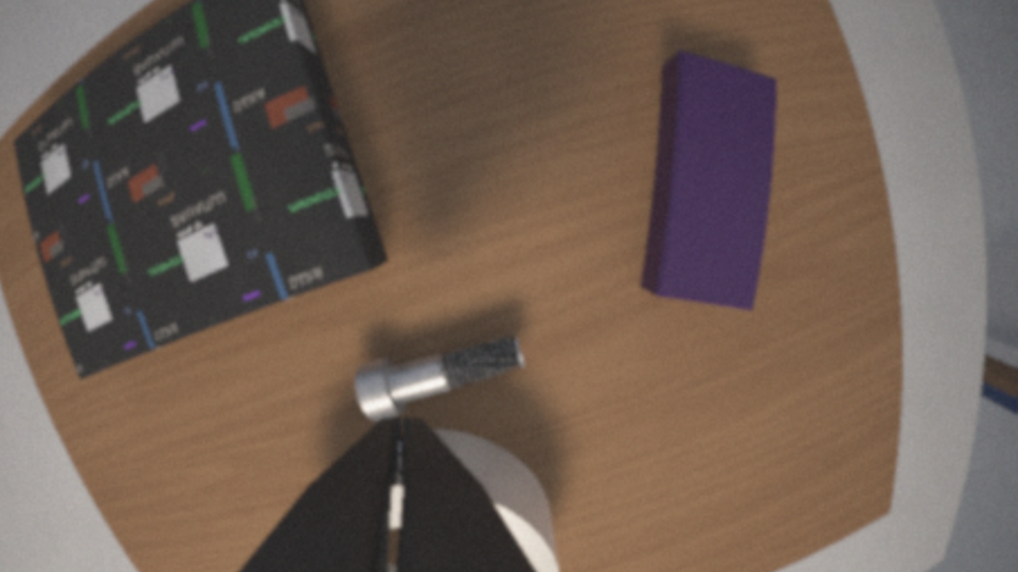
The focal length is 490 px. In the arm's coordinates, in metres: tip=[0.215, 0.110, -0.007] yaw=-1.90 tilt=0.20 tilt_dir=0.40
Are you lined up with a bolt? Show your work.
Bolt: pixel (431, 374)
Going straight down, the gripper lands at: (421, 378)
Offset right in the picture ≈ 0.004 m
Offset up in the picture ≈ 0.001 m
Picture right, in the arm's axes = (cos(yaw), sin(yaw)) = (cos(-1.90), sin(-1.90)) = (-0.323, -0.946)
Picture up, in the arm's axes = (-sin(yaw), cos(yaw)) = (0.946, -0.323)
Move = offset right × picture right + offset up × picture up = 0.004 × (-0.323, -0.946) + 0.001 × (0.946, -0.323) = (0.000, -0.004) m
Target = tip + move = (0.215, 0.110) + (0.000, -0.004) = (0.215, 0.106) m
Distance to move = √(0.000² + (-0.004)²) = 0.004 m
Lined up (within 0.02 m)? 0.004 < 0.02, so yes
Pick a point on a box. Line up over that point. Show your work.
Box: pixel (194, 176)
Going straight down, the gripper lands at: (421, 378)
Offset right in the picture ≈ -0.088 m
Offset up in the picture ≈ 0.085 m
Picture right, in the arm's axes = (cos(yaw), sin(yaw)) = (cos(-1.90), sin(-1.90)) = (-0.323, -0.946)
Picture up, in the arm's axes = (-sin(yaw), cos(yaw)) = (0.946, -0.323)
Move = offset right × picture right + offset up × picture up = -0.088 × (-0.323, -0.946) + 0.085 × (0.946, -0.323) = (0.109, 0.056) m
Target = tip + move = (0.215, 0.110) + (0.109, 0.056) = (0.324, 0.166) m
Distance to move = √(0.109² + 0.056²) = 0.123 m
Already lined up (within 0.02 m)? 0.123 ≥ 0.02, so no
